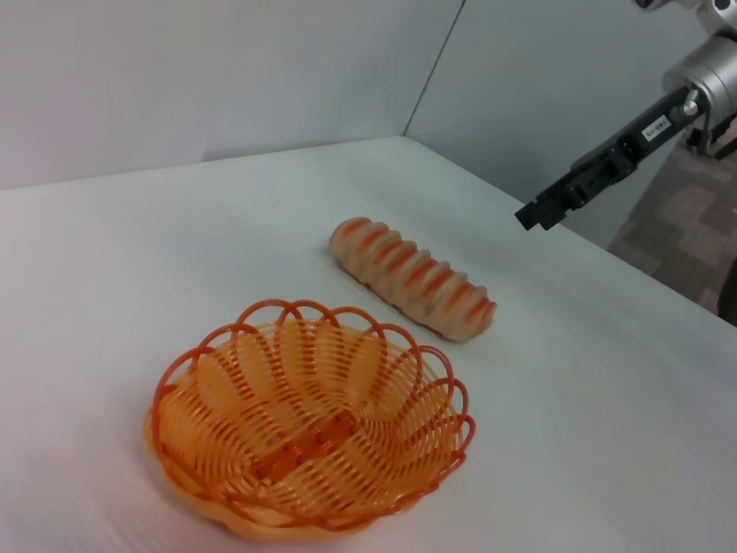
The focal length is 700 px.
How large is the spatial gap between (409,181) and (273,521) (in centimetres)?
56.1

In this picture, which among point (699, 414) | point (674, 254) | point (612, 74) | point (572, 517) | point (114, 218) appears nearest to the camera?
point (572, 517)

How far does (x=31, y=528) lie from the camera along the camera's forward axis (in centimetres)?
27.8

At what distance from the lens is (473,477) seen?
15.87 inches

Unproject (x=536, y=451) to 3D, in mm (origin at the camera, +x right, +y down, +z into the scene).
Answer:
(111, 109, 448)

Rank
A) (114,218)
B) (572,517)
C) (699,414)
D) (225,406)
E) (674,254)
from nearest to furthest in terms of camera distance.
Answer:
(225,406)
(572,517)
(114,218)
(699,414)
(674,254)

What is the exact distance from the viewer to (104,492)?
30.4 centimetres

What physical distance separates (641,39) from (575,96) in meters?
0.093

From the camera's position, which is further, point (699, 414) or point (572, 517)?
point (699, 414)

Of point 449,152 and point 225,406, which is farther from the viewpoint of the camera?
point 449,152

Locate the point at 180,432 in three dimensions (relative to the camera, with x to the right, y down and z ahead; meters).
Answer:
(-0.082, 0.069, 0.320)

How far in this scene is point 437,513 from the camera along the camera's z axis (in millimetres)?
369

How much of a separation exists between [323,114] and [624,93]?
36.9 cm

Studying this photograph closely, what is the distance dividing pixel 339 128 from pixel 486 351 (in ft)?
1.172

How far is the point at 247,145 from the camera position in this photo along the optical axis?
66.2cm

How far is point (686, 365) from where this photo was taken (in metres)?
0.647

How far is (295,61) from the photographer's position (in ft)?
2.121

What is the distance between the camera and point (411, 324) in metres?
0.524

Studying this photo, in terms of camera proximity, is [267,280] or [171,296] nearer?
[171,296]

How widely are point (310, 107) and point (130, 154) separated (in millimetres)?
224

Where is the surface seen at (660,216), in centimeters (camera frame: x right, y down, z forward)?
(154.3, -33.0, 364.4)

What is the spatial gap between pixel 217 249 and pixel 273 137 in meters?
0.216

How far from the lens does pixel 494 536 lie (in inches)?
14.61
